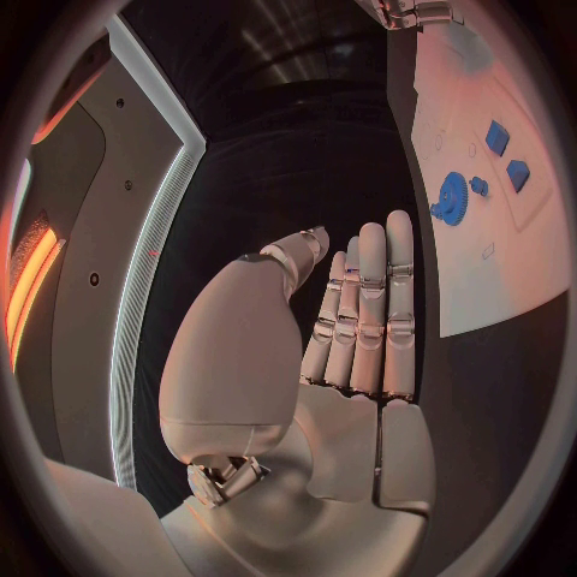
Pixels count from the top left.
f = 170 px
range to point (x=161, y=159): 104.1 centimetres.
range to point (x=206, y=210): 109.1 centimetres.
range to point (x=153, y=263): 114.2 centimetres.
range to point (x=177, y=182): 121.5 centimetres.
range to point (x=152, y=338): 103.7 centimetres.
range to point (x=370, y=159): 75.8 centimetres.
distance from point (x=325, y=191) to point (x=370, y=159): 33.2 centimetres.
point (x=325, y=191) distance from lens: 80.2 centimetres.
